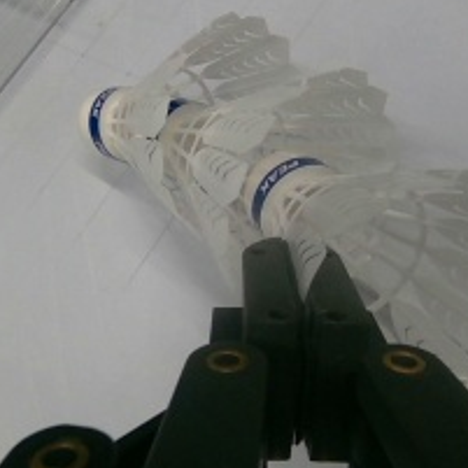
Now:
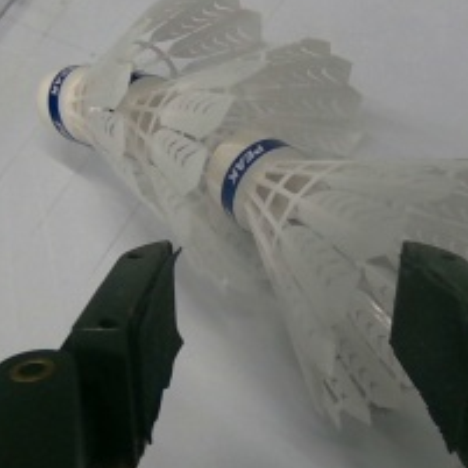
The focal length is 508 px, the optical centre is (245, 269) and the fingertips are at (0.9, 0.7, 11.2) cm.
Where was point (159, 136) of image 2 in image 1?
[201, 154]
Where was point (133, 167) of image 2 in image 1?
[170, 185]
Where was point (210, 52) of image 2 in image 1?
[240, 73]
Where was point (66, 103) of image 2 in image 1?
[106, 124]
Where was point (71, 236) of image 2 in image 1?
[108, 248]
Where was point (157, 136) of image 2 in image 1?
[199, 154]
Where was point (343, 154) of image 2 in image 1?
[372, 169]
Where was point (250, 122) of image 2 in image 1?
[287, 140]
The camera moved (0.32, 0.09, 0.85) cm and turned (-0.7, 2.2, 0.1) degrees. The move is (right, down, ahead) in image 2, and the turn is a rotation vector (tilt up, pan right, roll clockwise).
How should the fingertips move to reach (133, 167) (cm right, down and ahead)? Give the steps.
Same point in image 1: (170, 185)
Lens distortion: small
Without the rotation = (170, 185) rotated by (0.7, -2.2, -0.1) degrees = (150, 178)
Shift in x = 150 - 133 = 17 px
Pixels from centre = 150 - 245 = -95 px
Depth = (focal length × move right - pixels from centre × move ahead) / shift = (508 × 0.32 - (-95) × 0.85) / 17 = (162.56 - (-80.75)) / 17 = 243.31 / 17 = 14.3 cm
Right of the camera = (x - centre x) × depth / focal length = (133 - 245) × 14.3 / 508 = -3.2 cm
Down from the camera = (y - centre y) × depth / focal length = (167 - 269) × 14.3 / 508 = -2.9 cm
From the fingertips = (right, down, depth) - fingertips = (-3.2, -2.9, 14.3) - (0.9, 0.7, 11.2) = (-4.1, -3.6, 3.1) cm
Would closing now pinch that exact spot? no
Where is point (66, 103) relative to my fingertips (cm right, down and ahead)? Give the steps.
Same point in image 1: (106, 124)
Lens distortion: small
Without the rotation = (106, 124) rotated by (0.7, -2.2, -0.1) degrees = (84, 116)
Shift in x = 84 - 66 = 18 px
Pixels from centre = 84 - 245 = -161 px
Depth = (focal length × move right - pixels from centre × move ahead) / shift = (508 × 0.32 - (-161) × 0.85) / 18 = (162.56 - (-136.85)) / 18 = 299.41 / 18 = 16.6 cm
Right of the camera = (x - centre x) × depth / focal length = (66 - 245) × 16.6 / 508 = -5.8 cm
Down from the camera = (y - centre y) × depth / focal length = (103 - 269) × 16.6 / 508 = -5.4 cm
From the fingertips = (right, down, depth) - fingertips = (-5.8, -5.4, 16.6) - (0.9, 0.7, 11.2) = (-6.7, -6.1, 5.4) cm
Would closing now pinch that exact spot? no
